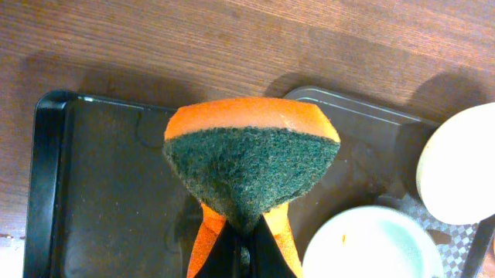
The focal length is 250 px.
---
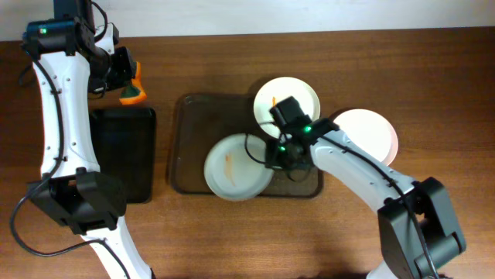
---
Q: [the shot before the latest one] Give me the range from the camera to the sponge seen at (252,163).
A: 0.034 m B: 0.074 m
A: B: 0.074 m
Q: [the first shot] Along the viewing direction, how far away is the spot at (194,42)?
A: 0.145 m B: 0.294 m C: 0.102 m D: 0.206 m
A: B: 0.294 m
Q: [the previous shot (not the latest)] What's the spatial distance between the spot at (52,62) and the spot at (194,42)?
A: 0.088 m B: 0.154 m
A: B: 0.154 m
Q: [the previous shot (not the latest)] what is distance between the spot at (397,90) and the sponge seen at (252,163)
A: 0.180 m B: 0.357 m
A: B: 0.357 m
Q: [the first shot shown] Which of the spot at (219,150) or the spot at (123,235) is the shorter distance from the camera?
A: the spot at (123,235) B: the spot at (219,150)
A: B: the spot at (219,150)
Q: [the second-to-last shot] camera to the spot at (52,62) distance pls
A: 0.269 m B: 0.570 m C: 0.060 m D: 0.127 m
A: A: 0.269 m
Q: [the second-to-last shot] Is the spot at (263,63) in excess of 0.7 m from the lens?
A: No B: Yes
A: A: No
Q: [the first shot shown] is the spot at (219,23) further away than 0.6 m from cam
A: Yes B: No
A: B: No
